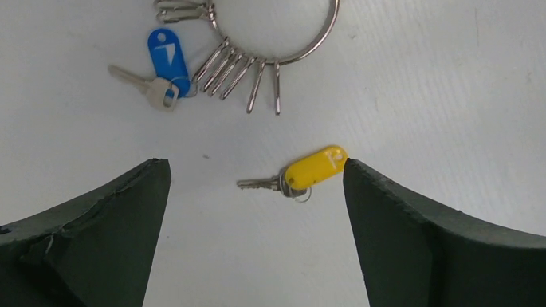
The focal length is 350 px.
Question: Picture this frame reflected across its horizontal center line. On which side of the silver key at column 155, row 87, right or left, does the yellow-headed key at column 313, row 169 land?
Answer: right

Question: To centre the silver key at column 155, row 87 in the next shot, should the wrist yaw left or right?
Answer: left

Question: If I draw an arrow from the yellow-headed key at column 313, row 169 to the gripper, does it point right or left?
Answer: left

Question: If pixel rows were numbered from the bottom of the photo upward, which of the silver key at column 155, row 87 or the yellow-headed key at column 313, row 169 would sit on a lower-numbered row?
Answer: the yellow-headed key

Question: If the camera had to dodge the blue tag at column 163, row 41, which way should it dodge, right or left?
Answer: right

